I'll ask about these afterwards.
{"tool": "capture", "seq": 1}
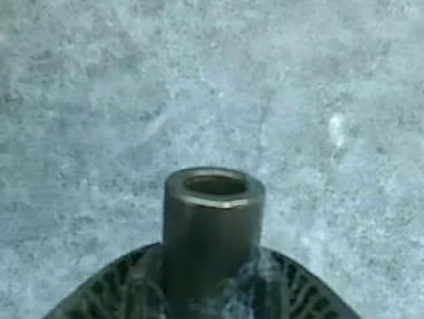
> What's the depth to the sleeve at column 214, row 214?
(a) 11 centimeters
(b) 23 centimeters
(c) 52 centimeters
a
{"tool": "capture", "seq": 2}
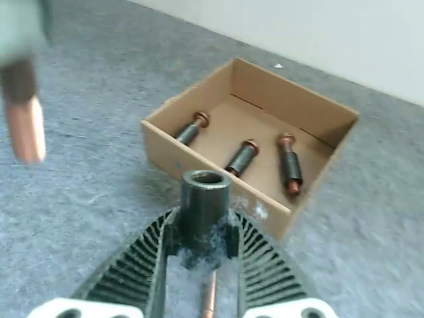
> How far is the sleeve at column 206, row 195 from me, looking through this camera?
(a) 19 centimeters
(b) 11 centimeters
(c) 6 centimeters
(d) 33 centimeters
b
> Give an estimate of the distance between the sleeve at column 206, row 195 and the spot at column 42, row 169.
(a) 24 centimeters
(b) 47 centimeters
a
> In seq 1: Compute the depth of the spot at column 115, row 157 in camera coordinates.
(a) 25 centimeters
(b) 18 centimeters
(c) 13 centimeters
b
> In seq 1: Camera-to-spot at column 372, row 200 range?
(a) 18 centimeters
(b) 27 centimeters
a
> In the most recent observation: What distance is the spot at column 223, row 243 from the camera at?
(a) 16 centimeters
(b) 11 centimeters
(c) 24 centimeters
b
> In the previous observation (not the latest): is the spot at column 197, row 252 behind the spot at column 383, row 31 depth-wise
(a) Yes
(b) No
b
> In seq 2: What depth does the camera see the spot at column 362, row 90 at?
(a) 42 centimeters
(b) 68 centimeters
a
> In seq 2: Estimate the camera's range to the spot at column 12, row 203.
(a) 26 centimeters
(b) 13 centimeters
a
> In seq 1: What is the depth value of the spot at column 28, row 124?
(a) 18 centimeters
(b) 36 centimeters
a
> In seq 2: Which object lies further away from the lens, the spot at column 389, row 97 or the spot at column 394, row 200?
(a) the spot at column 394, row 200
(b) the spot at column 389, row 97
b
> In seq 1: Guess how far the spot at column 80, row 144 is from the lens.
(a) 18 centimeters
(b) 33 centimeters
a
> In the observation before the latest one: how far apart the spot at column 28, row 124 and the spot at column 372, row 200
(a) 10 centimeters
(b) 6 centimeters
a
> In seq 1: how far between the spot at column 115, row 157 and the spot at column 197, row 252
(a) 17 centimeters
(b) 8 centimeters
b
